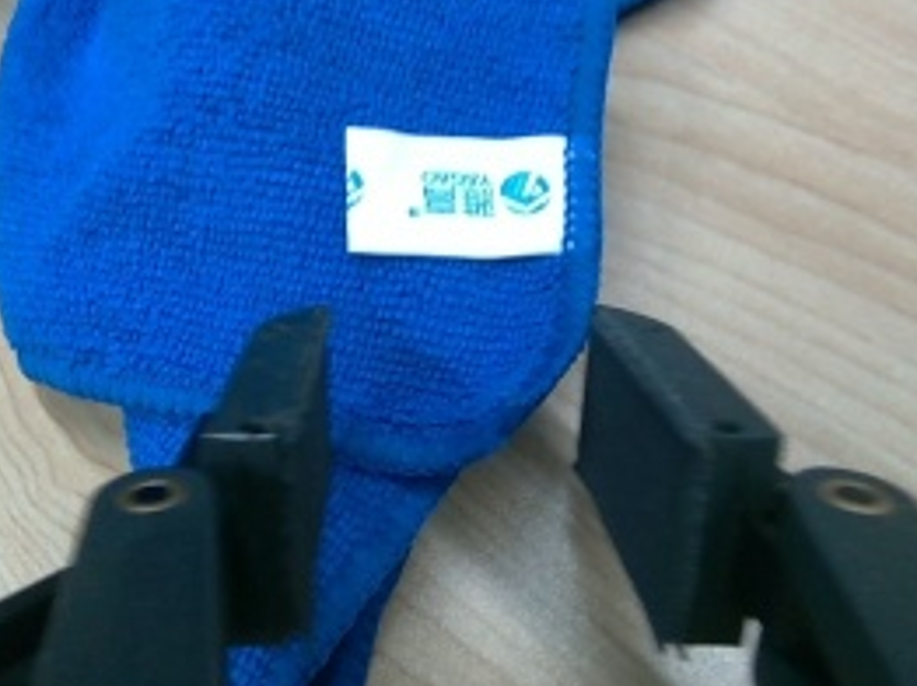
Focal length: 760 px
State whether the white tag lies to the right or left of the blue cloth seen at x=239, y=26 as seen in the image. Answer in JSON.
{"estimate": "right"}
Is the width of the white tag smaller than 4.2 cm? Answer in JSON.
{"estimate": true}
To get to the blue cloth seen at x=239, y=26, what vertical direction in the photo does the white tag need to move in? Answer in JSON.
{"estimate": "up"}
